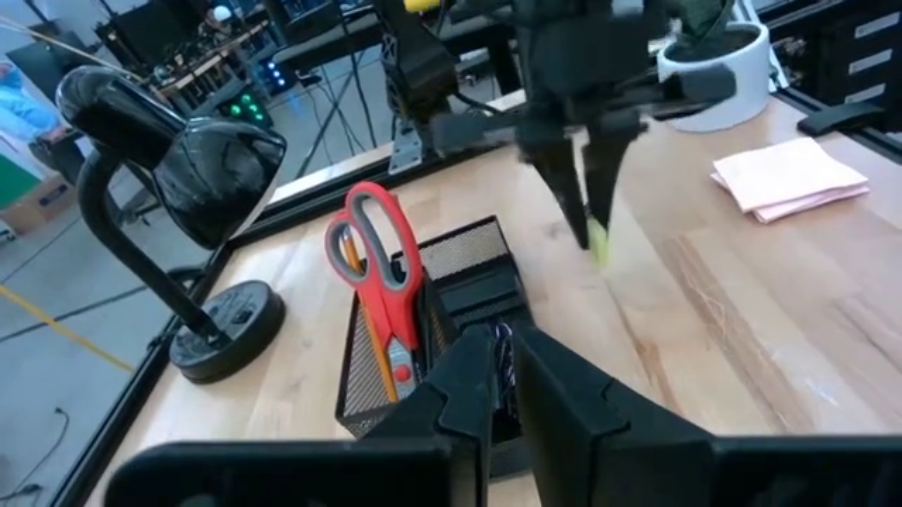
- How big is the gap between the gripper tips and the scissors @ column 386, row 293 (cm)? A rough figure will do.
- 17 cm
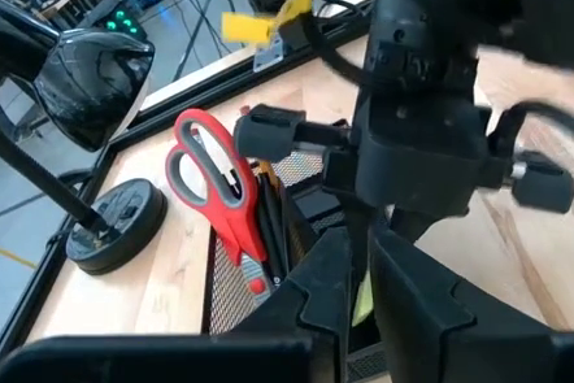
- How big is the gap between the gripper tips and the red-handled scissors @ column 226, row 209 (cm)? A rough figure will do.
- 15 cm
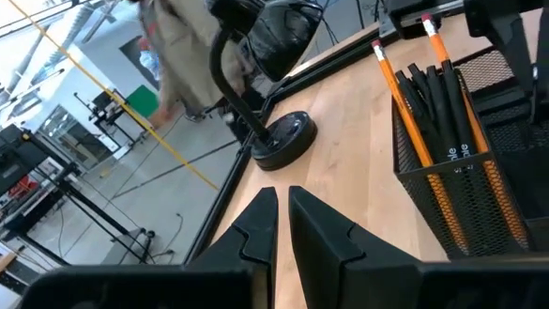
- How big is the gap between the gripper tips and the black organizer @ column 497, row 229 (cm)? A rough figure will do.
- 18 cm
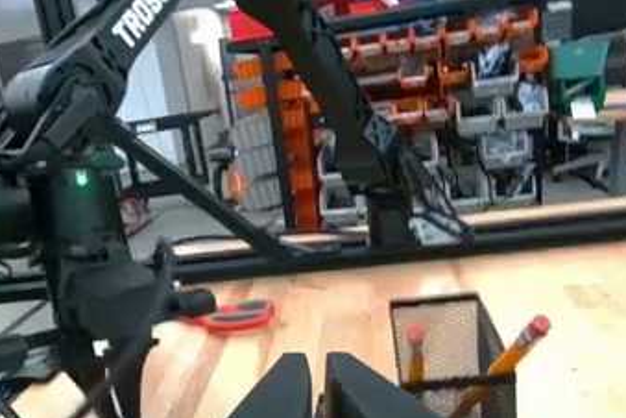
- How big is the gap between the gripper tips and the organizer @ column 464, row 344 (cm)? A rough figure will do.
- 26 cm
